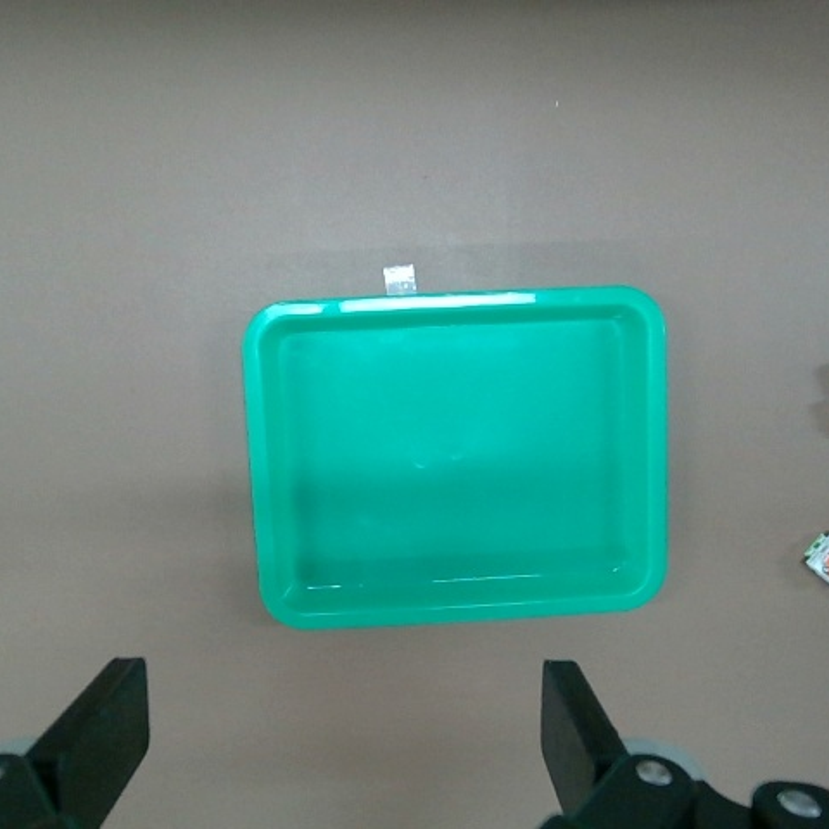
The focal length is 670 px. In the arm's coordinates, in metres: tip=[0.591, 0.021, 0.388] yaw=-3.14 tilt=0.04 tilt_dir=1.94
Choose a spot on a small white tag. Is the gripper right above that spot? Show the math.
Small white tag: pixel (396, 278)
Where the gripper would land: (370, 438)
Gap right in the picture: about 0.023 m
Gap up in the picture: about 0.130 m
Picture right, in the arm's axes = (cos(yaw), sin(yaw)) = (cos(-3.14), sin(-3.14)) = (-1.000, -0.002)
Picture up, in the arm's axes = (-sin(yaw), cos(yaw)) = (0.002, -1.000)
Move = gap right * picture right + gap up * picture up = 0.023 * (-1.000, -0.002) + 0.130 * (0.002, -1.000) = (-0.023, -0.130) m
Target = tip + move = (0.591, 0.021) + (-0.023, -0.130) = (0.568, -0.109) m
Length of the move = sqrt((-0.023)^2 + (-0.130)^2) = 0.132 m
Lined up (within 0.02 m)? 0.132 >= 0.02, so no
